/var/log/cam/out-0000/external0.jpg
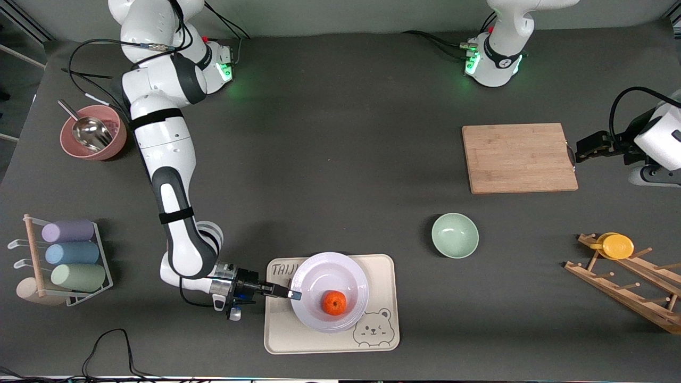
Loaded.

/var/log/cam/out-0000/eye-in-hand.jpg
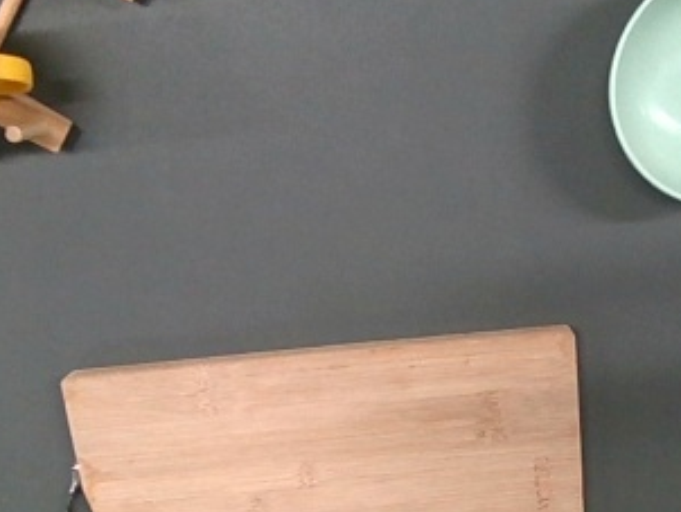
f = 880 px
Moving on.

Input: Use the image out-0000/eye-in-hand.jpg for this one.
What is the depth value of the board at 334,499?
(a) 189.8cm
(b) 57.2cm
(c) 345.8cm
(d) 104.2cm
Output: (b) 57.2cm
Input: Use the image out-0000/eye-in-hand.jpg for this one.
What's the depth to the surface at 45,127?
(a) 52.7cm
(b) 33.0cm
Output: (a) 52.7cm
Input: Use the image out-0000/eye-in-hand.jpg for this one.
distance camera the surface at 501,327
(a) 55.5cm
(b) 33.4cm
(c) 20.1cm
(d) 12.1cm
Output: (a) 55.5cm
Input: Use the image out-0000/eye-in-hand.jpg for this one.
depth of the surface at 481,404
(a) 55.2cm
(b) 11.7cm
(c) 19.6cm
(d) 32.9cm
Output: (a) 55.2cm
